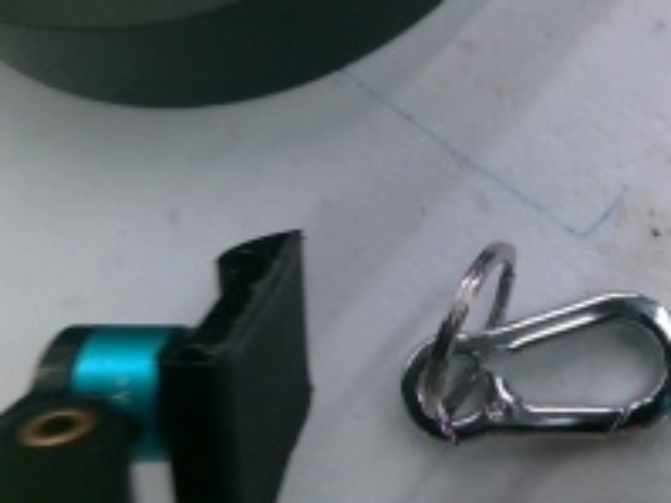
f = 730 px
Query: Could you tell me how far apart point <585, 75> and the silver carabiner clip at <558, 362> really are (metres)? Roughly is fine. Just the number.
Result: 0.06
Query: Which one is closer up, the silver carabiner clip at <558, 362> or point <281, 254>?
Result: point <281, 254>
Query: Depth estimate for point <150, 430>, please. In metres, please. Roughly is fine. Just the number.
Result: 0.08
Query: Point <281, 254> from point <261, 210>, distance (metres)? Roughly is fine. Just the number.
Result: 0.05
